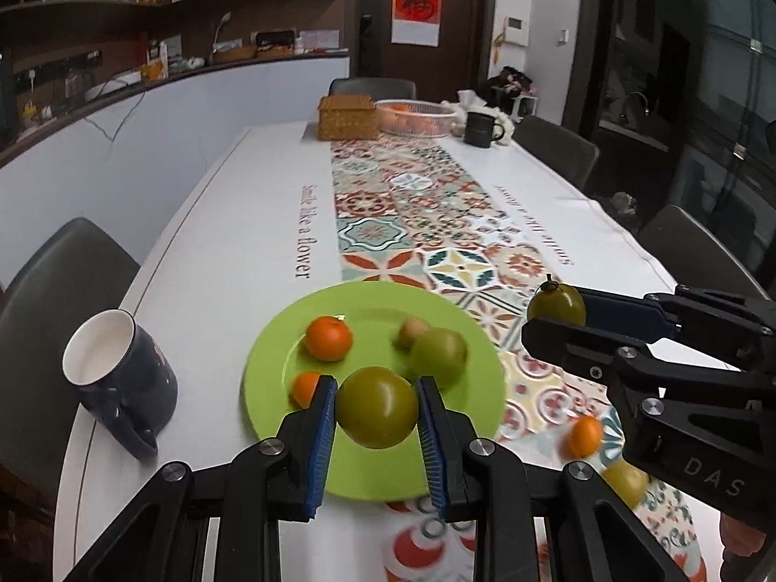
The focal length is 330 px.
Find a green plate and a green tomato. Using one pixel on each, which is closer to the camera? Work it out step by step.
Green plate: pixel (375, 310), depth ≈ 32.8 cm
Green tomato: pixel (375, 403), depth ≈ 10.7 cm
Compare the depths: 10.7 < 32.8
Closer: green tomato
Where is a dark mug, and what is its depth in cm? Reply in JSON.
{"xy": [123, 378], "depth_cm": 18.2}
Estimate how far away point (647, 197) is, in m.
1.880
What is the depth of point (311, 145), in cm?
77.8
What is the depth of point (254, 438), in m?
0.236
